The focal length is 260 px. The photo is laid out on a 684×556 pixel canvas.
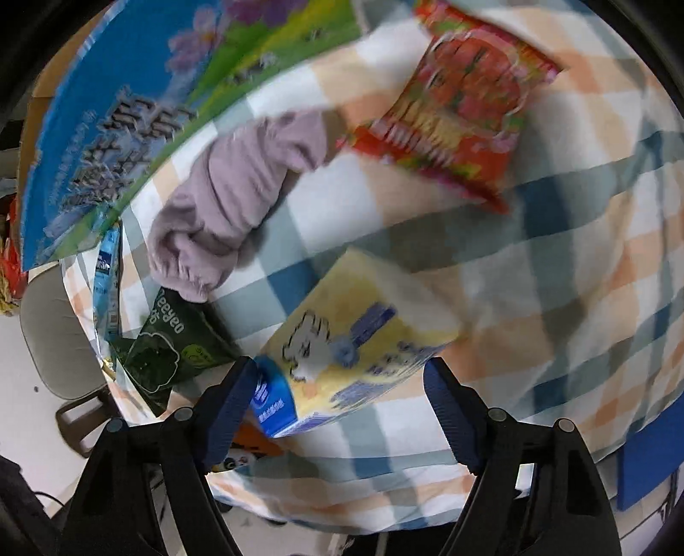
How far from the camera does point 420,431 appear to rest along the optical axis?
158 mm

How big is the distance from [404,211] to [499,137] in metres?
0.064

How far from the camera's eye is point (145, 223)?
17.1 cm

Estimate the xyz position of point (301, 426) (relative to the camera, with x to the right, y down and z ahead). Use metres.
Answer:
(-0.018, 0.067, 0.111)

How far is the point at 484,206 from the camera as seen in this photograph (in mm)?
116

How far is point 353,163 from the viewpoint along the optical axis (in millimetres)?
130

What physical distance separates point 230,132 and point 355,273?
0.125 meters

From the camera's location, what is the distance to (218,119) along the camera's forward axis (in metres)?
0.133

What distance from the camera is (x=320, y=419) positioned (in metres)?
0.112

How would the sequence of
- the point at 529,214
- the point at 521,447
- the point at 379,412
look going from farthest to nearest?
1. the point at 379,412
2. the point at 529,214
3. the point at 521,447

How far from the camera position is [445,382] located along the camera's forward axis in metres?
0.087

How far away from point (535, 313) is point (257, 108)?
201mm

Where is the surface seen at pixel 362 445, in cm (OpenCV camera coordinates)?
(1.7, 12.1, 17.4)

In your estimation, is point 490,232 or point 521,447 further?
point 490,232

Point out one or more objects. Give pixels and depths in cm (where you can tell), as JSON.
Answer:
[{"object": "red snack bag", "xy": [462, 116], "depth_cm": 9.5}, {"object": "lilac cloth", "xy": [240, 193]}]

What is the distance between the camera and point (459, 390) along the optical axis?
8.2 cm

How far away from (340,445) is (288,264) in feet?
0.466

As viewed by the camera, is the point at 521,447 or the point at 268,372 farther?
the point at 268,372
